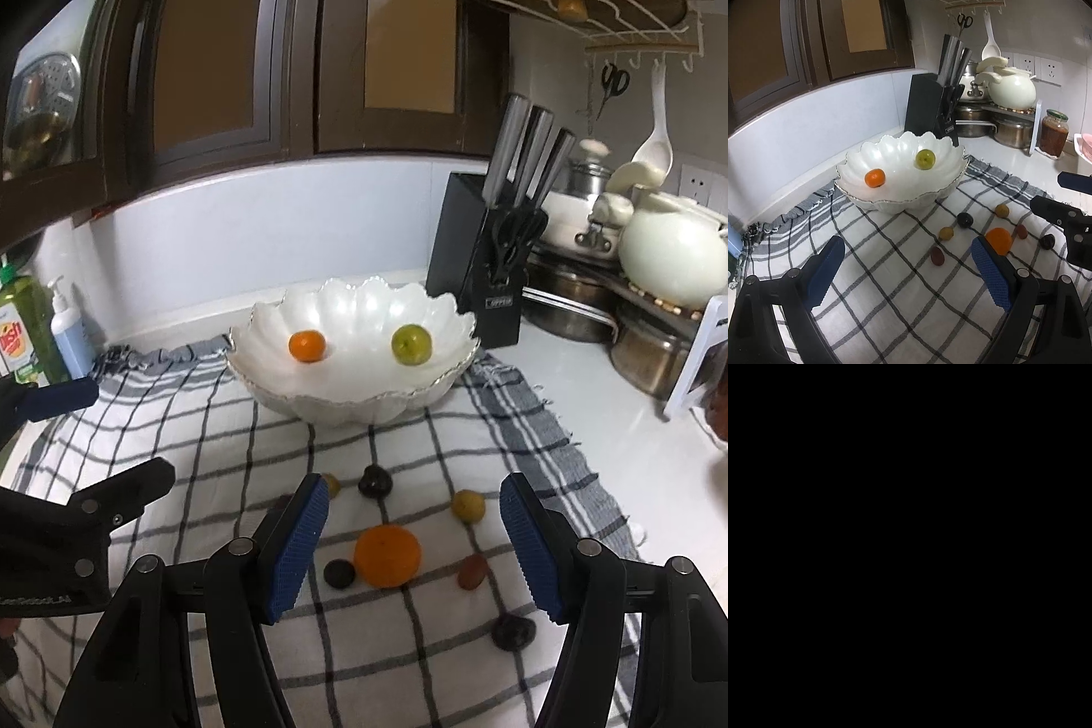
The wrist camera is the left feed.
Find the true width of the green fruit at (411, 345). Report lengths in cm. Roughly is fine.
Answer:
5
